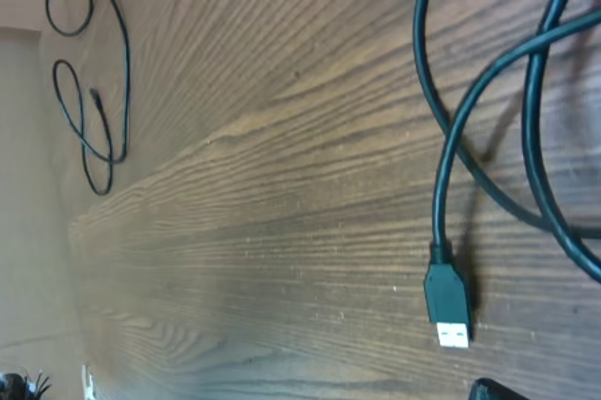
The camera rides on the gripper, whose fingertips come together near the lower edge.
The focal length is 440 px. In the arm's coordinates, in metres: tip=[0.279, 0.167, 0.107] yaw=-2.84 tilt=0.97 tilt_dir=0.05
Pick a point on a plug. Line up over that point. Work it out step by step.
Plug: at (447, 302)
Where the gripper would land: (518, 293)
Offset right in the image ~ -0.019 m
Offset up in the image ~ -0.008 m
Image right, in the arm's axes = (cos(yaw), sin(yaw)) = (cos(-2.84), sin(-2.84)) = (-0.955, -0.297)
Image up, in the arm's axes = (-sin(yaw), cos(yaw)) = (0.297, -0.955)
Move = offset right * image right + offset up * image up = -0.019 * (-0.955, -0.297) + (-0.008) * (0.297, -0.955) = (0.016, 0.013) m
New position = tip + move = (0.279, 0.167) + (0.016, 0.013) = (0.295, 0.180) m
Distance to move = sqrt(0.016**2 + 0.013**2) = 0.021 m
Already lined up (within 0.02 m)? 0.021 >= 0.02, so no
